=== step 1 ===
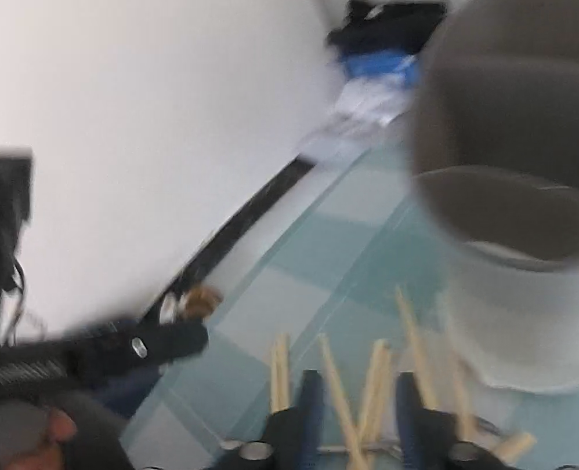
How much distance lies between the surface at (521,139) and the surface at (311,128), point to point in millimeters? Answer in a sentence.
That's roughly 1177 mm.
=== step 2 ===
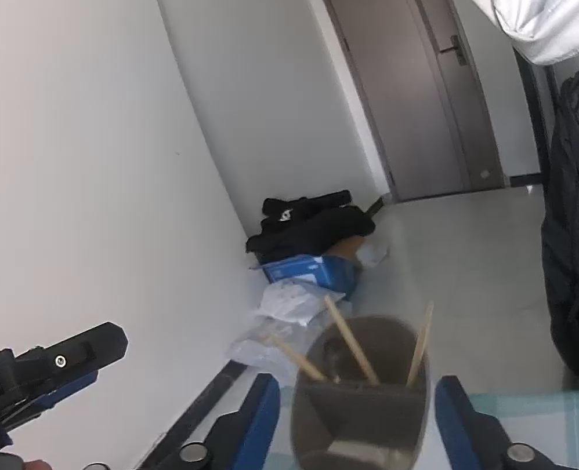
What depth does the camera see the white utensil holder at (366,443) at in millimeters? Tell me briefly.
Maybe 233 mm.
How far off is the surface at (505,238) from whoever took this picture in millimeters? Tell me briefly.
Around 1467 mm.
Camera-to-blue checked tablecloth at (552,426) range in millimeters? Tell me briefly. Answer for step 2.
Roughly 236 mm from the viewpoint.
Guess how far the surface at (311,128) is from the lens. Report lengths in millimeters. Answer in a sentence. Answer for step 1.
I'd estimate 1251 mm.
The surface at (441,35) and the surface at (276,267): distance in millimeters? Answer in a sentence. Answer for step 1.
My estimate is 214 mm.
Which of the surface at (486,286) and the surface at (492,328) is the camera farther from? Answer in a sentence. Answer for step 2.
The surface at (486,286) is the farther one.
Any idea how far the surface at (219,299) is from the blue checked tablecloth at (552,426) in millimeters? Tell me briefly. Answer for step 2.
approx 1200 mm
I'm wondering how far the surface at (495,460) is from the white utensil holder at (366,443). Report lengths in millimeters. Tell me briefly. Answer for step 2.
Just about 197 mm.
